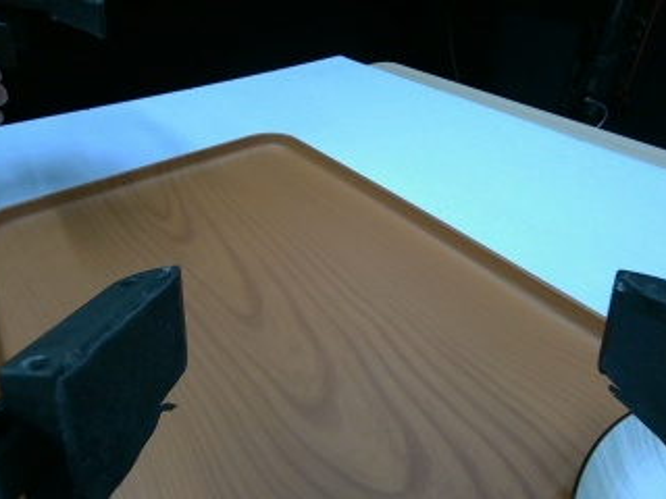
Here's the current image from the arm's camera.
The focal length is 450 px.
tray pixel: column 271, row 250
